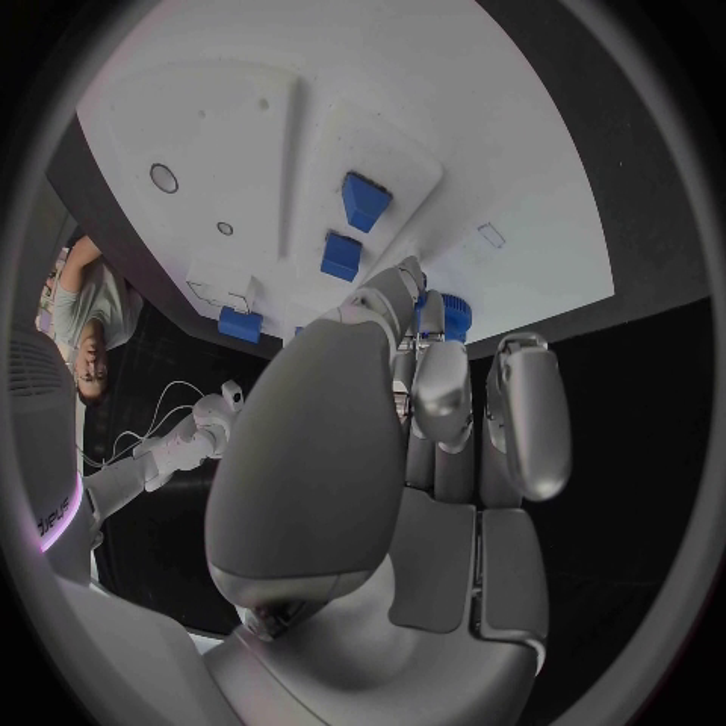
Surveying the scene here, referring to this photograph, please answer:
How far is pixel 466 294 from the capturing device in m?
0.15

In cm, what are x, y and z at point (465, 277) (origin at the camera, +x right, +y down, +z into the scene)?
(7.4, -5.1, 13.3)

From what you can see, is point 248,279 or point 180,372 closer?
point 248,279

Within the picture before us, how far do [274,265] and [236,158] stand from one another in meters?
0.09

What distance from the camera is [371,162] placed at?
0.07 metres

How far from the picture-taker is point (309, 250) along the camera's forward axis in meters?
0.13

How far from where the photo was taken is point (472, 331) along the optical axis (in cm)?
20.4

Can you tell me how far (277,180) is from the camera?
0.08 metres

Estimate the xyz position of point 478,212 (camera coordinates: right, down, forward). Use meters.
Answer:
(0.061, -0.065, 0.086)

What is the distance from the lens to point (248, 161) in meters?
0.07

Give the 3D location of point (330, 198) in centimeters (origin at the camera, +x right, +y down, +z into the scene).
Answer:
(-1.7, -6.7, 8.9)

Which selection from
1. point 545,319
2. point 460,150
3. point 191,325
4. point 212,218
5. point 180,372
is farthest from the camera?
point 180,372

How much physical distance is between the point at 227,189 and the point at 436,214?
11.6cm

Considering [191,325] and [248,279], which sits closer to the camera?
[248,279]

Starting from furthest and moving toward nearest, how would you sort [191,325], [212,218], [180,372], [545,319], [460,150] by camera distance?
1. [180,372]
2. [191,325]
3. [545,319]
4. [212,218]
5. [460,150]

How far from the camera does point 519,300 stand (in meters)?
0.14

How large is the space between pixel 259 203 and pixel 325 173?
0.146ft

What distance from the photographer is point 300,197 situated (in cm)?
9.8

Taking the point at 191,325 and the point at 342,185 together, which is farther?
the point at 191,325

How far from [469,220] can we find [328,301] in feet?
0.47

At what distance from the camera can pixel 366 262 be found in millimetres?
130

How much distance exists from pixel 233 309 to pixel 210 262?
3.46 inches
